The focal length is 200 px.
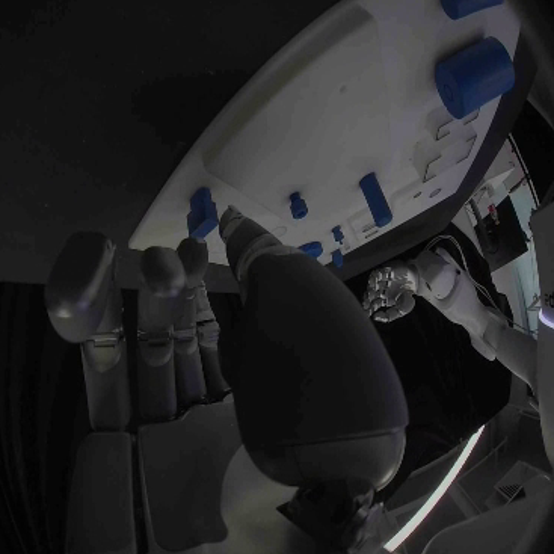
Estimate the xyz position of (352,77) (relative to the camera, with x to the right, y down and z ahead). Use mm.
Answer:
(43, -83, 86)

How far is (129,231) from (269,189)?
0.126m

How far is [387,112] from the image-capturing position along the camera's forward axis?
0.366 ft

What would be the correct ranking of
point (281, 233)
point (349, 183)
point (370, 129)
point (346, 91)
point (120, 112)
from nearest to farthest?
point (120, 112) → point (346, 91) → point (370, 129) → point (349, 183) → point (281, 233)

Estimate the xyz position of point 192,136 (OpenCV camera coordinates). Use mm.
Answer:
(-49, -69, 105)

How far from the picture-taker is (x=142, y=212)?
0.449ft

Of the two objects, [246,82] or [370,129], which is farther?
[370,129]

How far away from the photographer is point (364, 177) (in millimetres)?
170

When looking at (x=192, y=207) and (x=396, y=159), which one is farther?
(x=396, y=159)

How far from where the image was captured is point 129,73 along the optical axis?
59mm

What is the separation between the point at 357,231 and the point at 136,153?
0.305 meters

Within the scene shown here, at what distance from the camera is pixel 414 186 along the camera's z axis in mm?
239

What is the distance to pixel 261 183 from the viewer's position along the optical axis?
140 mm

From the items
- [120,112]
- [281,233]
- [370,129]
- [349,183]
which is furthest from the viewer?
[281,233]

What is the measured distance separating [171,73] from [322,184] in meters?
0.129

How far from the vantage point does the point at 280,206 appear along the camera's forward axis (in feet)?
0.570

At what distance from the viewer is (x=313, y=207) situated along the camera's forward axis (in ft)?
0.632

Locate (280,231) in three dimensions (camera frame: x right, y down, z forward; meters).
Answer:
(0.004, -0.043, 0.242)

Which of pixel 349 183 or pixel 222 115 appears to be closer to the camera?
pixel 222 115

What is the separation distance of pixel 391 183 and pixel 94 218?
0.311 metres

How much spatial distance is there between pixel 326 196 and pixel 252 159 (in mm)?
90

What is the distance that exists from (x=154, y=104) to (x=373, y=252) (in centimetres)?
56.8

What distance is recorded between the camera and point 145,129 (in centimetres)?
8.7
